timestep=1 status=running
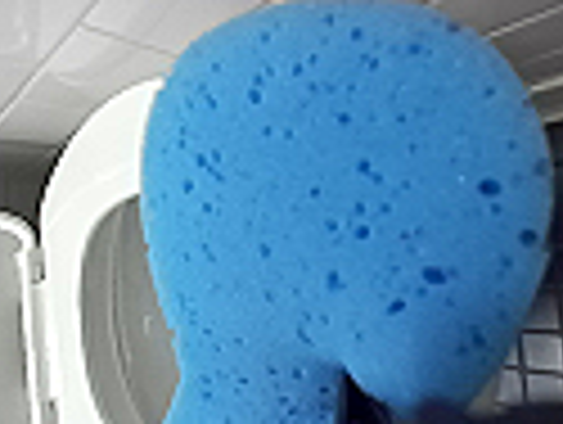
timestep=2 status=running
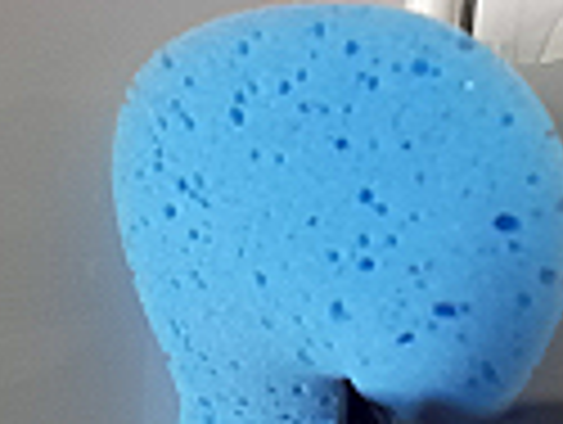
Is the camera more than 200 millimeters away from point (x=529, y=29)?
no
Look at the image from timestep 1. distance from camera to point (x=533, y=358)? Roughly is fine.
483 millimeters
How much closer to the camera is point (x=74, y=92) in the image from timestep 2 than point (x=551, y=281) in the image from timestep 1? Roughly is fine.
355 millimeters
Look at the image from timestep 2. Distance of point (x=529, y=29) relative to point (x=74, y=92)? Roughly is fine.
160 millimeters
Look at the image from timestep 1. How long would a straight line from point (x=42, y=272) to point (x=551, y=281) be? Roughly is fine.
614 millimeters
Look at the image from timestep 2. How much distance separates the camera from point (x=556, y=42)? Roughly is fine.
141 millimeters
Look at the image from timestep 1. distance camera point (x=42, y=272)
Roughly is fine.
472 millimeters
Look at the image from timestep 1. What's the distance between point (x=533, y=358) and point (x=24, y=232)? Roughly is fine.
647 millimeters
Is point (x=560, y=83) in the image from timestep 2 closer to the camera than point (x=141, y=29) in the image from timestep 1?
yes
